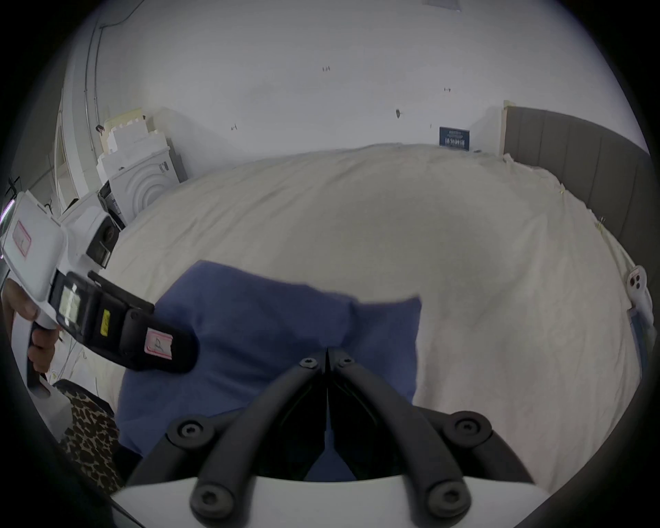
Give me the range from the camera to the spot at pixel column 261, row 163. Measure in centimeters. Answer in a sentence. The distance between the camera and the spot at pixel column 261, row 163 comes out to 89.1 cm.
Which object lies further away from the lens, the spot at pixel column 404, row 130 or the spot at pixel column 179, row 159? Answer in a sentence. For the spot at pixel column 404, row 130 versus the spot at pixel column 179, row 159, the deeper object is the spot at pixel column 179, row 159.
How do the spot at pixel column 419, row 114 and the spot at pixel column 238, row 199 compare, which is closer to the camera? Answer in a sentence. Of the two, the spot at pixel column 419, row 114 and the spot at pixel column 238, row 199, the one nearest the camera is the spot at pixel column 238, row 199.
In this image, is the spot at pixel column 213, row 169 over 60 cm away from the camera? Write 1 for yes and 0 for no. 1
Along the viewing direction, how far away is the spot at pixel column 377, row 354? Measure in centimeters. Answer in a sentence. The camera is separated from the spot at pixel column 377, row 354 by 12.9 cm.
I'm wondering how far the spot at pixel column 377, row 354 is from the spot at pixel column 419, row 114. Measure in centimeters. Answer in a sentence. In the real scene, the spot at pixel column 419, row 114 and the spot at pixel column 377, row 354 are separated by 111.0 cm, point to point.
